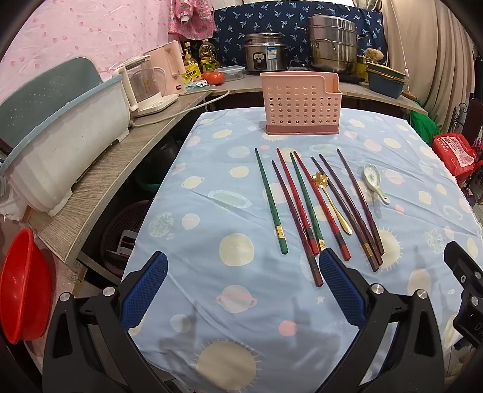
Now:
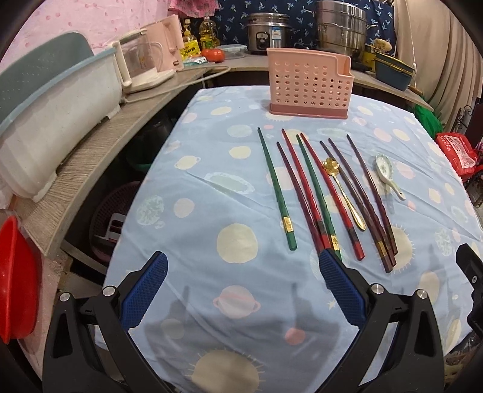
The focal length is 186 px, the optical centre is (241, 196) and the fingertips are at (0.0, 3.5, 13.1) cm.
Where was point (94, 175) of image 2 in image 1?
[109, 193]
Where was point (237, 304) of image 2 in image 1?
[236, 301]
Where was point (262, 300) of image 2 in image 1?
[258, 296]
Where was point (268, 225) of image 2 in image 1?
[263, 234]
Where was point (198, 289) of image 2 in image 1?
[203, 289]
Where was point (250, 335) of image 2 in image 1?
[248, 327]
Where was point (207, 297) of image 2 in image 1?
[211, 296]
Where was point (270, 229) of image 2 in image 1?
[265, 237]
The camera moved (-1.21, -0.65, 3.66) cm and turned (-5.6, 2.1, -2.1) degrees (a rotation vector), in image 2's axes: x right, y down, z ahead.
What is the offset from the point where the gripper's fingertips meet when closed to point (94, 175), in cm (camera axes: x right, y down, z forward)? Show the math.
Same point in image 1: (109, 193)
Lens distortion: too large to triangulate
Depth by eye ≈ 22.4 cm
Right of the camera ≈ -23.2 cm
Down from the camera ≈ -3.2 cm
Offset = (right, down, depth) - fingertips = (-23.2, -3.2, 22.4) - (0.0, 3.5, 13.1) = (-23.2, -6.7, 9.3) cm
Would the fingertips close on that exact spot? no
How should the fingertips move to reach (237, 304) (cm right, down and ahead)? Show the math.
Same point in image 1: (236, 301)
Lens distortion: significant, but it mostly cancels in the depth
Corrected for the turn = (236, 301) rotated by (5.6, -2.1, 2.1) degrees = (226, 278)
Parallax in y = 278 - 304 = -26 px
Pixels from centre = 278 - 196 = 82 px
Depth = (focal length · move down - pixels from centre · move ahead) / parallax = (186 · (-0.65) - 82 · 3.66) / (-26) = (-120.9 - 300.12) / (-26) = -421.02 / (-26) = 16.2 cm
Right of the camera ≈ -0.5 cm
Down from the camera ≈ 10.7 cm
Offset = (right, down, depth) - fingertips = (-0.5, 10.7, 16.2) - (0.0, 3.5, 13.1) = (-0.5, 7.2, 3.1) cm
Would the fingertips close on that exact spot? no
